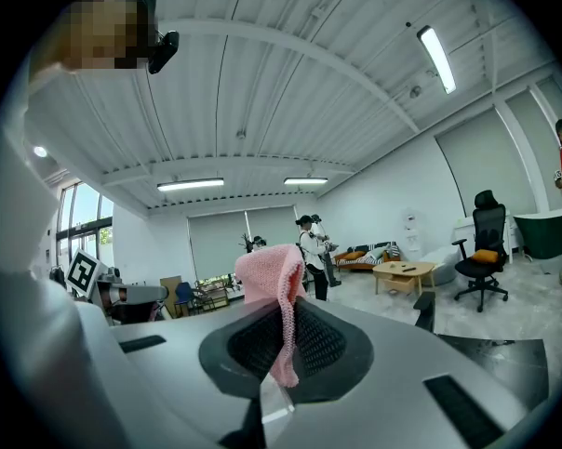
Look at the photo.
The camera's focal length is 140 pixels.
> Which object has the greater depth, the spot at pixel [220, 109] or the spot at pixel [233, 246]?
spot at pixel [233, 246]
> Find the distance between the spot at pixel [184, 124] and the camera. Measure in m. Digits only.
1.37
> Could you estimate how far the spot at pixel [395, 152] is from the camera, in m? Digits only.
2.42
